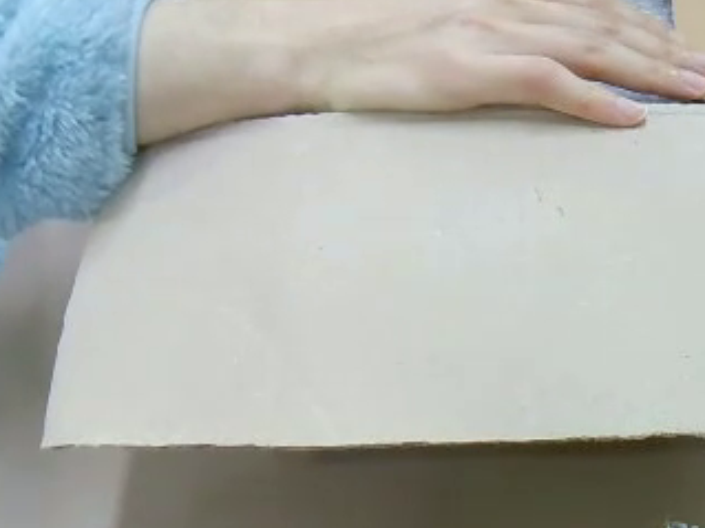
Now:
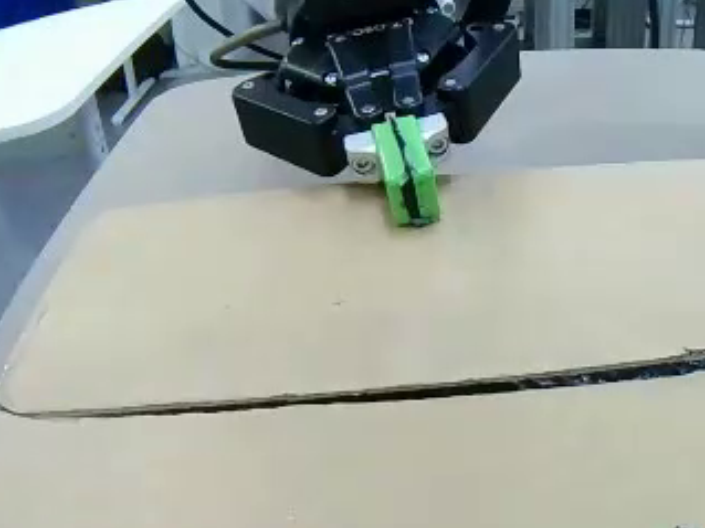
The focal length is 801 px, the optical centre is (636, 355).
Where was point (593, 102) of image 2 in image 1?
out of view
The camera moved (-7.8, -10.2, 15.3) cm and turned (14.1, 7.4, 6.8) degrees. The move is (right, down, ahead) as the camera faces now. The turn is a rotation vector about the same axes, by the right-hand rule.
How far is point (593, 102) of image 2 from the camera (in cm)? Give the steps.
Same point in image 1: out of view, so can't triangulate
Depth by eye ≈ 64.1 cm
